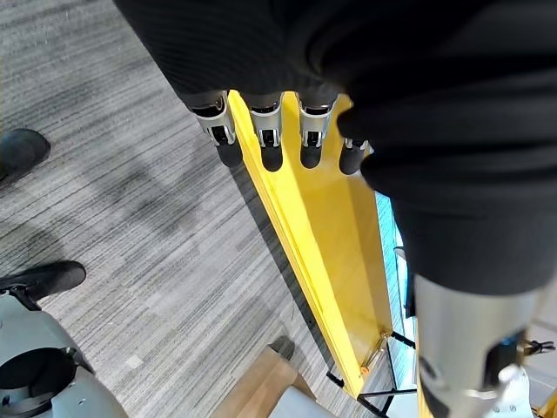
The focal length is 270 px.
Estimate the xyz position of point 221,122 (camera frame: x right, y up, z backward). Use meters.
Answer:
(-0.030, 0.050, -0.132)

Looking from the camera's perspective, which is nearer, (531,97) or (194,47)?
(531,97)

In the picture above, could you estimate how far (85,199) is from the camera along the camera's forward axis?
0.58 meters

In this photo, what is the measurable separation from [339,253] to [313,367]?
68.1cm

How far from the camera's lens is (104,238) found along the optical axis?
2.013ft

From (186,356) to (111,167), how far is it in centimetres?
56.0

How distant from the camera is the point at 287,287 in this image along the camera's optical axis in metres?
1.07

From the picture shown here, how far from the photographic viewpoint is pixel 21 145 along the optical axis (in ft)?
1.60

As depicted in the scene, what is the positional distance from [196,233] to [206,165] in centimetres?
19.2

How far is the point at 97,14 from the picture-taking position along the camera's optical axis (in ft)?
1.76

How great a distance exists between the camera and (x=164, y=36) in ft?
0.22

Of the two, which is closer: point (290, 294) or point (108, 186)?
point (108, 186)

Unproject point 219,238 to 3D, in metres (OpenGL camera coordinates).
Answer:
(-0.192, -0.039, -0.813)

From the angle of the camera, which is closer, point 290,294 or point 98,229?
point 98,229

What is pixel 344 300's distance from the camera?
1.02 metres

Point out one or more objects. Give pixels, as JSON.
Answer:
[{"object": "yellow shelf", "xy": [322, 226]}]

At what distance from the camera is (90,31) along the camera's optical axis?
0.54 m

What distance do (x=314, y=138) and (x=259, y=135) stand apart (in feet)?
0.11
